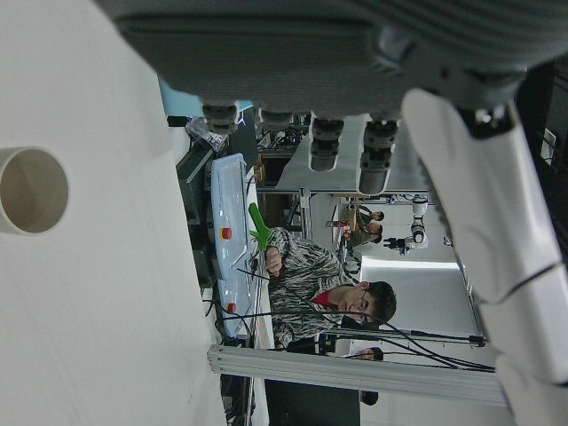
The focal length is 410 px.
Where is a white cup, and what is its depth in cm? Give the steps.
Position in the image: (34, 188)
Edges: (34, 147), (34, 234)
Size in the image = 234 − 147 = 87 px
Actual size ≈ 7.6 cm
Distance = focal length × actual size / size in the image = 410 × 7.6 / 87 = 35.8 cm
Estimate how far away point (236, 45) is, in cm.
8.3
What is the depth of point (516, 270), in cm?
13.9
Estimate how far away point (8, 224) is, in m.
0.327
